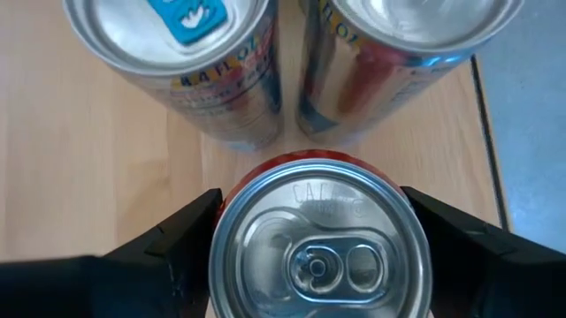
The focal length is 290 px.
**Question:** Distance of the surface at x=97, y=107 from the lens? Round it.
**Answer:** 0.25 m

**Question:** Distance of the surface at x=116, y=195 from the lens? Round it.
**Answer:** 0.24 m

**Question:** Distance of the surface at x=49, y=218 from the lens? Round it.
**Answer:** 0.24 m

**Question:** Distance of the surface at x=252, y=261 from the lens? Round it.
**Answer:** 0.07 m

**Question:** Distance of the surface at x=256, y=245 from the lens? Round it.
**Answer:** 0.07 m

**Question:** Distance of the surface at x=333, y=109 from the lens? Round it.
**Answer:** 0.12 m

